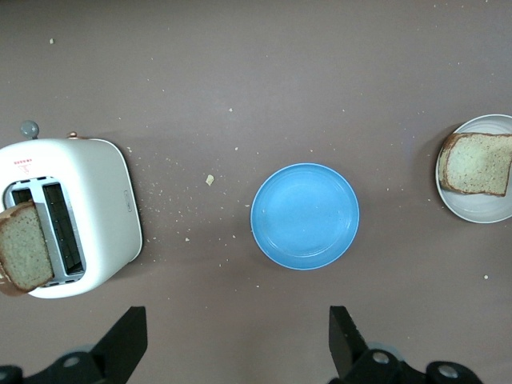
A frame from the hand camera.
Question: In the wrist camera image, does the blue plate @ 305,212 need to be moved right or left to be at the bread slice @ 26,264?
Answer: left

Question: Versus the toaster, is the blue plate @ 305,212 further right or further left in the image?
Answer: right

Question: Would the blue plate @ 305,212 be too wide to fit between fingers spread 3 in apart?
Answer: yes

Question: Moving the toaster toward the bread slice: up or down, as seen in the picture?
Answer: down

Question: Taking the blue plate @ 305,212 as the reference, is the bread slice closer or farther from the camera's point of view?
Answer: closer

